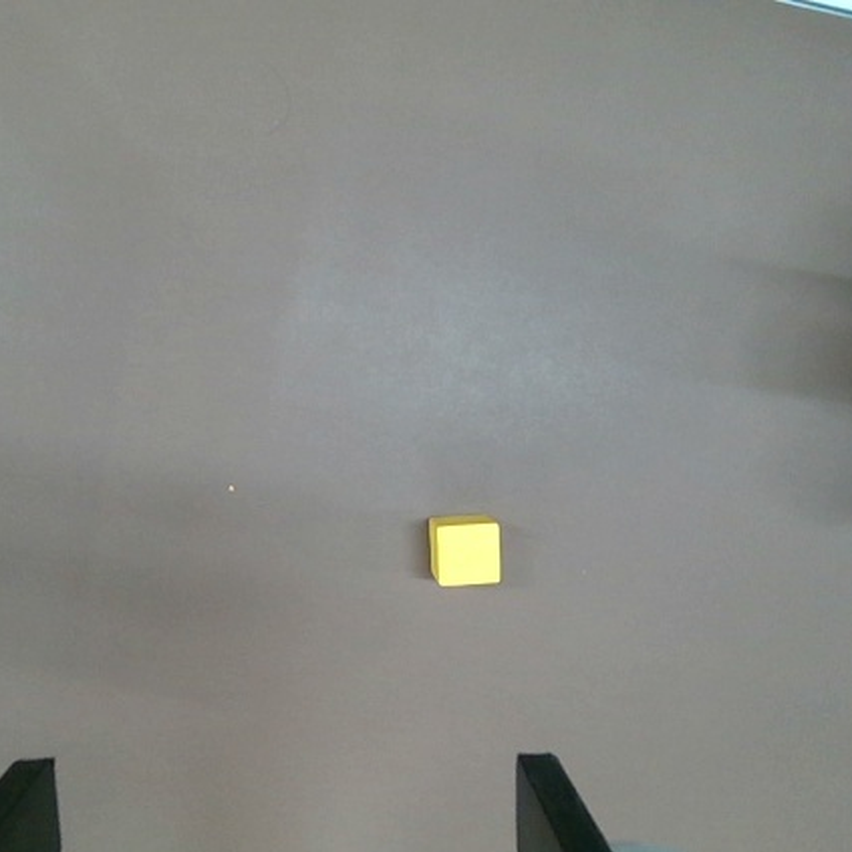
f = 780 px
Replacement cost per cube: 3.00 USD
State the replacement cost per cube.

3.00 USD

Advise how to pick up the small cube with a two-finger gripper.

Grip it gently by opposite sides.

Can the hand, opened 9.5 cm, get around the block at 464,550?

yep

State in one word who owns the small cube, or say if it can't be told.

Unknown

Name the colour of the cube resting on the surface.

Yellow

